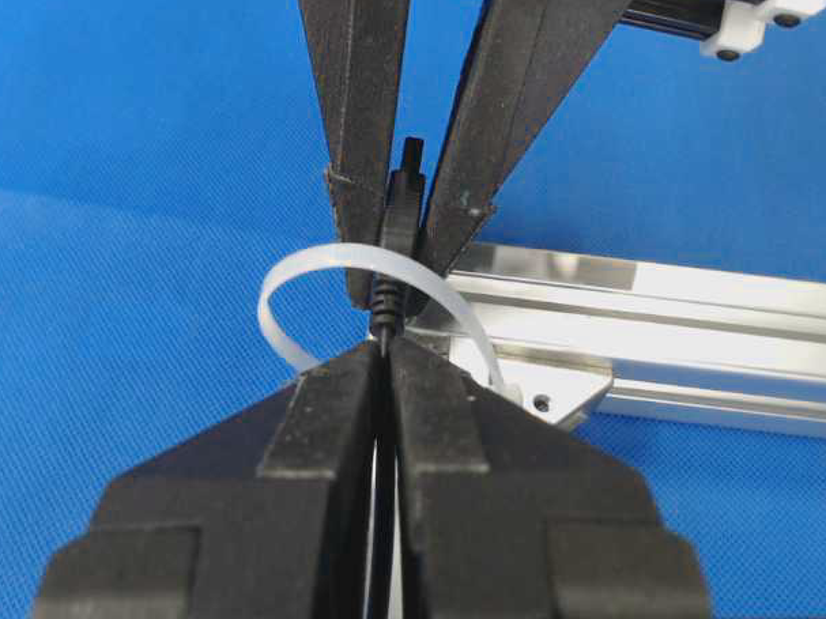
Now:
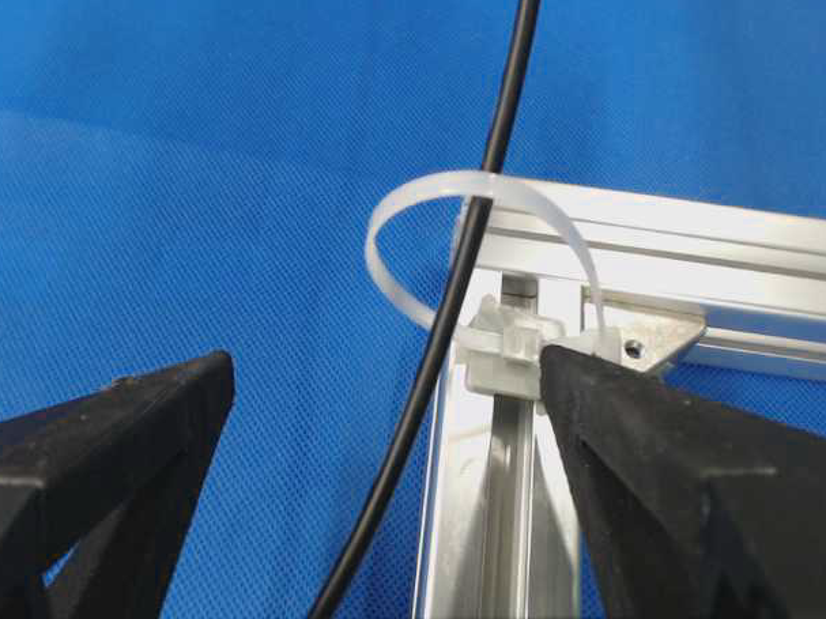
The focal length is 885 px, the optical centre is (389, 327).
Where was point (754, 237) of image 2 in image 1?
[658, 290]
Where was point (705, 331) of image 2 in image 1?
[613, 382]
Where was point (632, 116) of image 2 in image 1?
[551, 172]
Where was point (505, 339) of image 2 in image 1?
hidden
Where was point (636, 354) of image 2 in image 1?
[545, 407]
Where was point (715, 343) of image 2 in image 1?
[627, 393]
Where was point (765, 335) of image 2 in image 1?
[673, 385]
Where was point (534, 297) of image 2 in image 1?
[446, 353]
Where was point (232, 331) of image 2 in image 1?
[156, 392]
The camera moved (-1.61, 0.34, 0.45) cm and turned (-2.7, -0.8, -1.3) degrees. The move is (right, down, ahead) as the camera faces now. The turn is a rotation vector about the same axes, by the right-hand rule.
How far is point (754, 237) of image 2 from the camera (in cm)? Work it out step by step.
Match in image 1: (658, 290)
Lens distortion: small
With the camera's turn undone = (658, 290) rotated by (2.7, 0.8, 1.3) degrees = (674, 254)
Disparity in x = 674 - 754 = -80 px
Pixels from centre = 674 - 389 = 285 px
Depth = (focal length · move right - pixels from centre · move ahead) / disparity = (885 · (-1.61) - 285 · 0.45) / (-80) = (-1424.85 - 128.25) / (-80) = -1553.1 / (-80) = 19.4 cm
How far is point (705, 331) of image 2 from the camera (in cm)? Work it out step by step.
Match in image 1: (613, 382)
Lens distortion: small
With the camera's turn undone = (613, 382) rotated by (2.7, 0.8, 1.3) degrees = (625, 346)
Disparity in x = 625 - 705 = -80 px
Pixels from centre = 625 - 389 = 236 px
Depth = (focal length · move right - pixels from centre · move ahead) / disparity = (885 · (-1.61) - 236 · 0.45) / (-80) = (-1424.85 - 106.2) / (-80) = -1531.05 / (-80) = 19.1 cm
